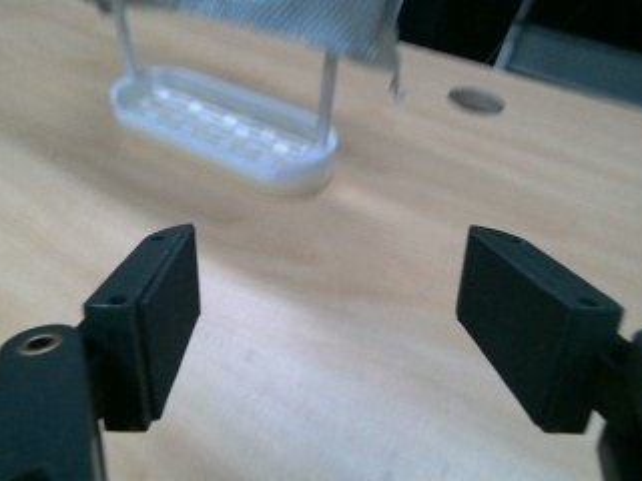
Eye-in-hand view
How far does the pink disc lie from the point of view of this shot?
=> I can't answer that: there isn't a pink disc in the photo.
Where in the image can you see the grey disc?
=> (476, 103)
